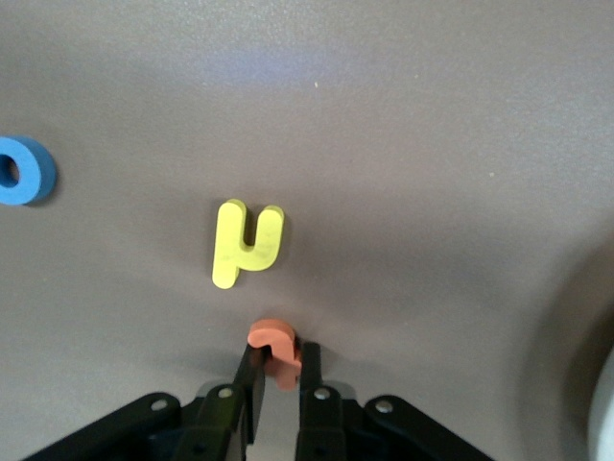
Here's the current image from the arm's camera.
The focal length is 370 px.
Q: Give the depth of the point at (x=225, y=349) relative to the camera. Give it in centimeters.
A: 15.7 cm
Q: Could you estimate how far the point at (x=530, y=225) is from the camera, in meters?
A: 0.139 m
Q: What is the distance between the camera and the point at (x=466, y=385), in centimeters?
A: 15.8 cm
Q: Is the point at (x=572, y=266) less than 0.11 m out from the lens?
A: nope
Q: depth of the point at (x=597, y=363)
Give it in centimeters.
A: 15.2 cm
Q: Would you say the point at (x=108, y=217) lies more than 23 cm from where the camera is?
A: nope
